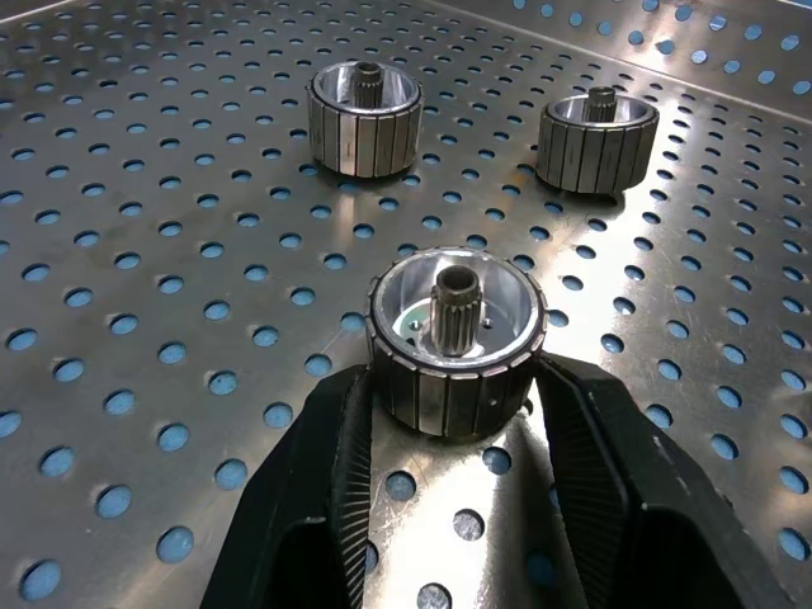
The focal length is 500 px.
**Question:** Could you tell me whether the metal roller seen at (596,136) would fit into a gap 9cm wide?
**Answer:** yes

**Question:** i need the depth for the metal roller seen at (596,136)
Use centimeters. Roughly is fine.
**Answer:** That's 16cm.

